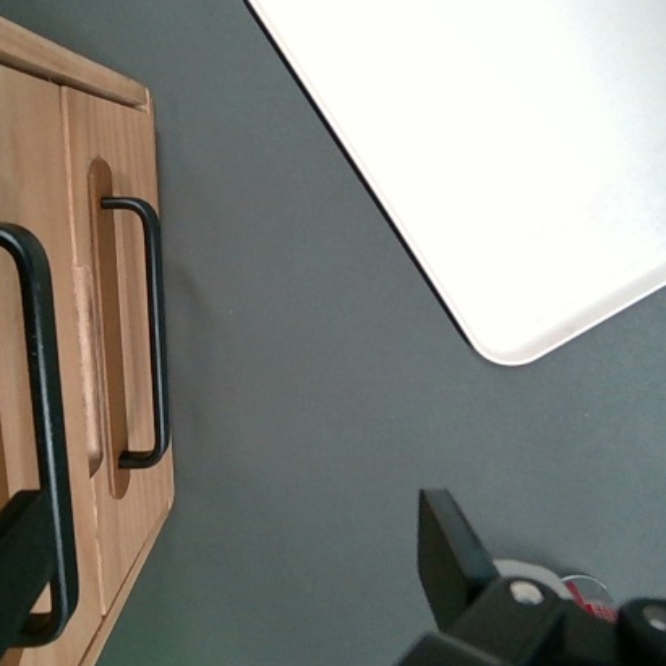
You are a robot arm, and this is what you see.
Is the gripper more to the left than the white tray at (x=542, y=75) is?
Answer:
yes
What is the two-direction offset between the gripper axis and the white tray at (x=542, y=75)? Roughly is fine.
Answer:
21 centimetres right and 17 centimetres up
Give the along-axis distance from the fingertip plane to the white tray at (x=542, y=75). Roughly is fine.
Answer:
32 centimetres
